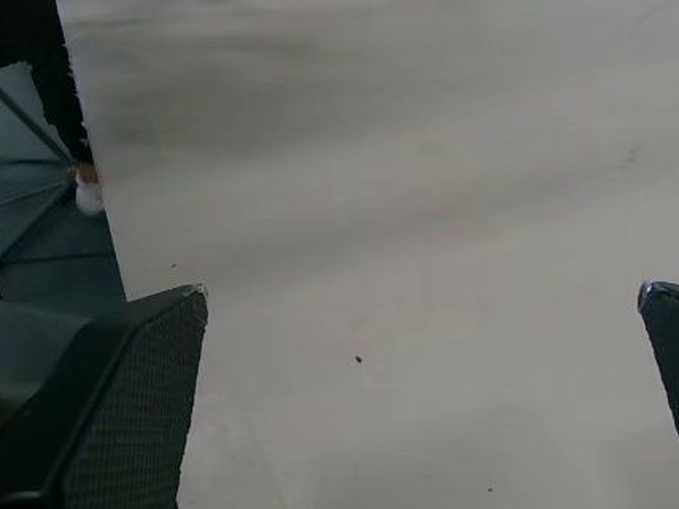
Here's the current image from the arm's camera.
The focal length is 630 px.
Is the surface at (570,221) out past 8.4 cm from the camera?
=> yes
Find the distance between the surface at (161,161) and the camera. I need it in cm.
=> 27.9 cm or so.
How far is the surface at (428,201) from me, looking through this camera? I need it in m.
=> Around 0.229 m.
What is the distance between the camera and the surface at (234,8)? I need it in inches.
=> Somewhere near 15.1 in.
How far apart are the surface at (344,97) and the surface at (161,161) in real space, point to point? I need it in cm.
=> Straight line: 8.7 cm.
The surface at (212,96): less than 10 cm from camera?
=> no
